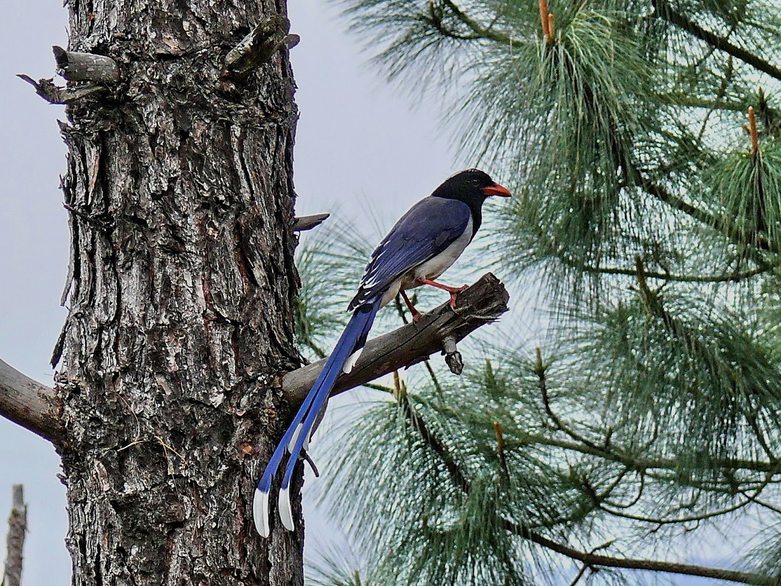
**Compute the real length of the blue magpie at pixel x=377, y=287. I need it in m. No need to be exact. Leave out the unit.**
0.6

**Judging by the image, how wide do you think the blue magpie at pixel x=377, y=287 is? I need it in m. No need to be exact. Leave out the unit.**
0.1

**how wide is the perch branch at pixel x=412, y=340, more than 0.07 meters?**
No.

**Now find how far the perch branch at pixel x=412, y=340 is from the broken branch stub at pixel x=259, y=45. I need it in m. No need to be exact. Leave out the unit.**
0.5

